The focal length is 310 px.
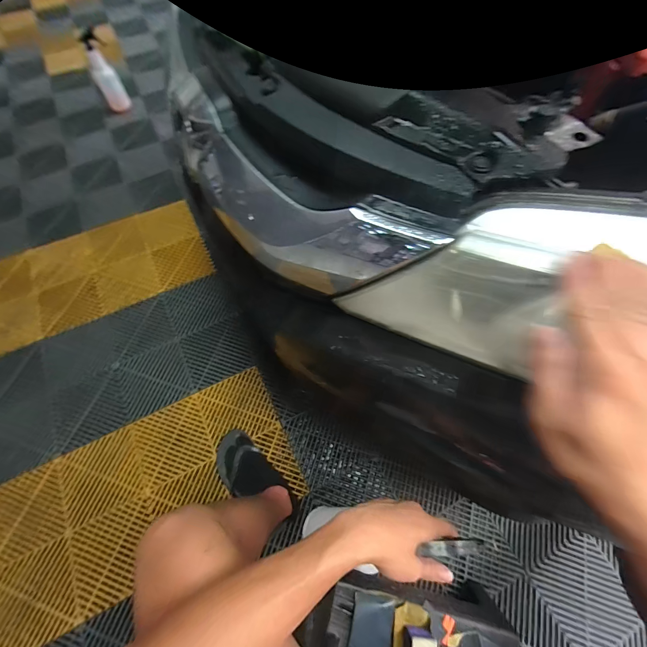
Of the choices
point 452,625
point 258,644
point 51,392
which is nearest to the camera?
point 258,644

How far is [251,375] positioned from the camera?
3.232 feet

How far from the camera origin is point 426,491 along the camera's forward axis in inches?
33.66

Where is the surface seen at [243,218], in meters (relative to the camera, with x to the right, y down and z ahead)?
(-0.177, -0.232, 0.684)

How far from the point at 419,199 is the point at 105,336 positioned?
45.14 inches

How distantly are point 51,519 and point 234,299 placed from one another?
0.775 metres

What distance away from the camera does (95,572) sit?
76.8cm

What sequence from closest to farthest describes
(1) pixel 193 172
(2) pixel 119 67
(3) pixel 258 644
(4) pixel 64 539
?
1. (3) pixel 258 644
2. (1) pixel 193 172
3. (4) pixel 64 539
4. (2) pixel 119 67

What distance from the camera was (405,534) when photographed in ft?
1.172

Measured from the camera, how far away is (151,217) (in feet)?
4.122

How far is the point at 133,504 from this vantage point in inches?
32.99

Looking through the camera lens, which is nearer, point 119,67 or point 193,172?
point 193,172

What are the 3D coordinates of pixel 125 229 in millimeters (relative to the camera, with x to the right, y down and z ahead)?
(-791, -375, 1238)

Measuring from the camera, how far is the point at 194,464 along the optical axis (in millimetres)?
882

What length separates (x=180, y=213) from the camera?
1.271m

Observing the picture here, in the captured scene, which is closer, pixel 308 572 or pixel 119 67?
pixel 308 572

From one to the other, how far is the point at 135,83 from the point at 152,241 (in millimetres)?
1019

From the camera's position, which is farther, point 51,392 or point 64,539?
point 51,392

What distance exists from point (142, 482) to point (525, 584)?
1024mm

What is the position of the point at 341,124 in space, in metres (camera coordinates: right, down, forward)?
(0.020, -0.215, 0.335)

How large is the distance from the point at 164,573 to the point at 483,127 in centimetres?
55.6

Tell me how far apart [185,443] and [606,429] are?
3.146 feet

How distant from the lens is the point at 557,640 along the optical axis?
72.6 cm
